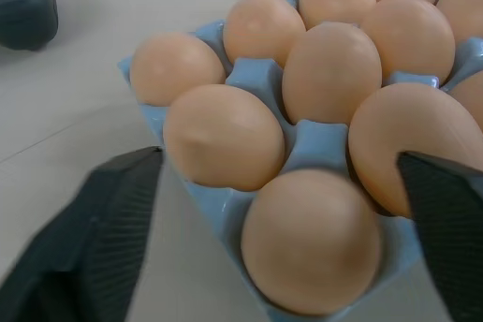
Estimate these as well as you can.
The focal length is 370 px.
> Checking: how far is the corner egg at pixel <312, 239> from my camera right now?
approximately 8.8 cm
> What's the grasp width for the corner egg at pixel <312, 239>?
approximately 3.7 cm
